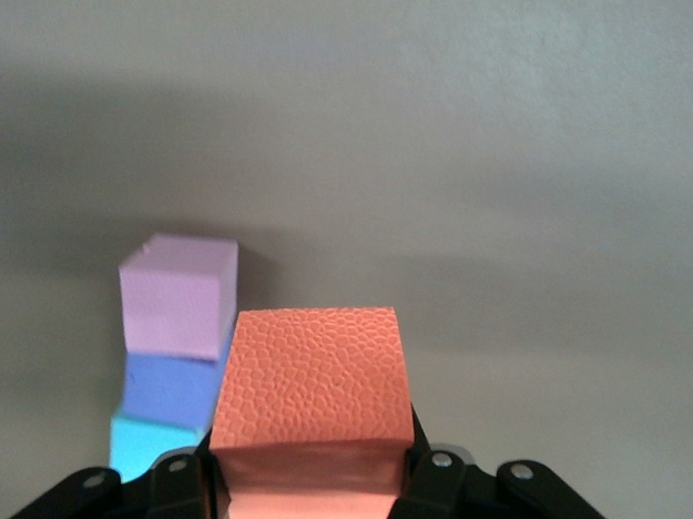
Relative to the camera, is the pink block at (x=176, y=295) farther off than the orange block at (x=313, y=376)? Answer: Yep.
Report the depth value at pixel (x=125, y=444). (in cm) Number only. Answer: 30.5
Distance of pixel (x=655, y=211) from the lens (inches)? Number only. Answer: 12.6
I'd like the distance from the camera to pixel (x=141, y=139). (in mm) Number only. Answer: 286
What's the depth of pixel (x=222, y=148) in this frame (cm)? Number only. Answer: 29.0
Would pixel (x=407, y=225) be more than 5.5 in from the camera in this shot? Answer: Yep.
